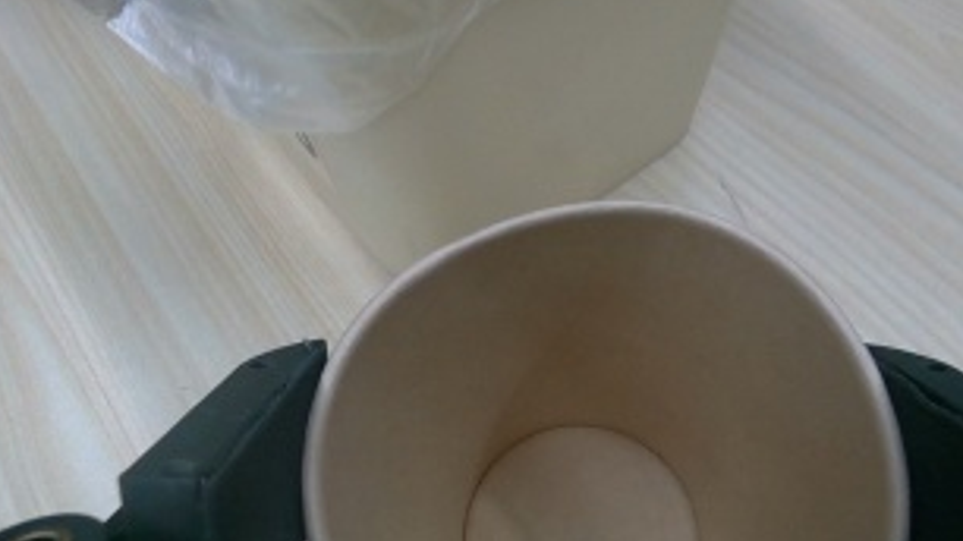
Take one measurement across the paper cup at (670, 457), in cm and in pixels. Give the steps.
Actual size ≈ 6.6 cm
Opposite edges: (306, 457), (901, 457)
Size in the image = 901 - 306 = 595 px
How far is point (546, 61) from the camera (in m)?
0.172
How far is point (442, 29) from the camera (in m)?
0.140
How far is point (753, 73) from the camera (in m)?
0.282
